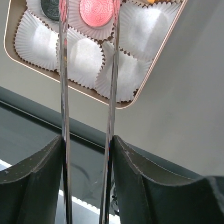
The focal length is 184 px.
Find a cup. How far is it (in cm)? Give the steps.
Location: (104, 34)
Edge pixels: (68, 20), (113, 20)
Span in the image = 113 - 68 = 45 px
Actual span ≈ 5.6 cm
Depth = focal length · actual span / span in the image = 184 · 5.6 / 45 = 22.9 cm
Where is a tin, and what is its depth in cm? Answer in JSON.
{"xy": [6, 44], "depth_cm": 23.6}
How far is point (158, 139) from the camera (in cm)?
27.9
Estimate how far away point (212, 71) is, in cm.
22.9
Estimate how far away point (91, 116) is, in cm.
30.0
